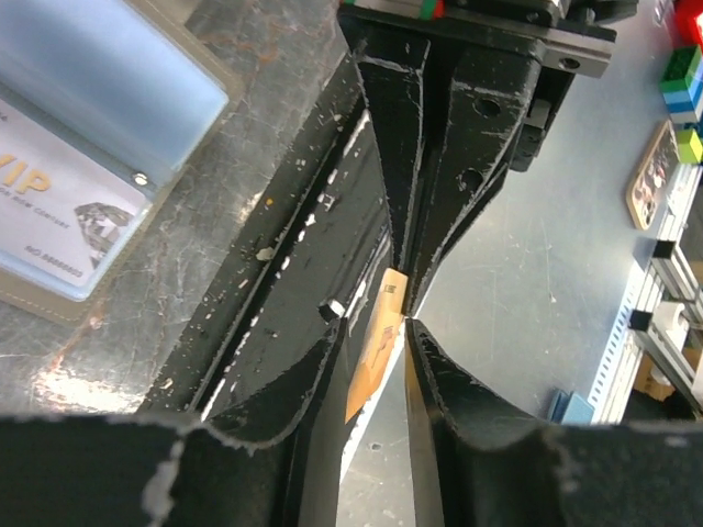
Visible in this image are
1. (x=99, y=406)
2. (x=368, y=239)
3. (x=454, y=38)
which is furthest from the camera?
(x=368, y=239)

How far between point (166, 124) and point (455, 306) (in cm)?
26.8

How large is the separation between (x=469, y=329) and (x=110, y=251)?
0.298 m

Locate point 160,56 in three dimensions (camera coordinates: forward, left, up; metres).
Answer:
(0.242, 0.094, 0.103)

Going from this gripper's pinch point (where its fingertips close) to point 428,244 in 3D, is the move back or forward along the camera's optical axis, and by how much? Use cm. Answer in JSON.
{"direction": "forward", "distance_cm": 3.6}

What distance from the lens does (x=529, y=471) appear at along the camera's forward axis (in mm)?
31

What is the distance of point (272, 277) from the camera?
1.004 feet

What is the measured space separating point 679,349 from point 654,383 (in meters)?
0.091

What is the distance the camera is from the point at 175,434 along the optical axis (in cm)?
3.3

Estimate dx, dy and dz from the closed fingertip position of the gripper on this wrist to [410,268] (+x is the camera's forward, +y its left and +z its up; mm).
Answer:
(48, -17, 17)

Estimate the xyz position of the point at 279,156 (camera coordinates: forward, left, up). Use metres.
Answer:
(0.299, 0.044, 0.066)

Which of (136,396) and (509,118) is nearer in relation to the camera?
(509,118)

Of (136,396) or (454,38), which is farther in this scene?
(136,396)

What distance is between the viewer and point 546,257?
0.488m

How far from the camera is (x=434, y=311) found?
0.395 m

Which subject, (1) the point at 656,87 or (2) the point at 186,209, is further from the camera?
(1) the point at 656,87

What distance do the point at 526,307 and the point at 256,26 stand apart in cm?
35.5

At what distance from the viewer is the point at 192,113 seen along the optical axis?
0.254 m

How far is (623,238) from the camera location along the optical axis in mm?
588

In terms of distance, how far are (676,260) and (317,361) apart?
2.376 ft

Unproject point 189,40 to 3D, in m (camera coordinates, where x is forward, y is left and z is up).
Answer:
(0.254, 0.084, 0.117)

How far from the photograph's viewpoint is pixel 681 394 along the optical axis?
30.33 inches

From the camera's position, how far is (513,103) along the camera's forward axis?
129 mm

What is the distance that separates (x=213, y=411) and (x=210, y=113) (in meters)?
0.172

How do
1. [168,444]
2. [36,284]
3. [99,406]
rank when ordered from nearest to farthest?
[168,444] < [36,284] < [99,406]

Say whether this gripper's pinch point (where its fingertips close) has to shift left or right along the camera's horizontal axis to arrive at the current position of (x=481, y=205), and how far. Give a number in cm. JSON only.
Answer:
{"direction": "right", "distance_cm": 4.1}

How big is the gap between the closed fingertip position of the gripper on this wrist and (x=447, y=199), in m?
0.053
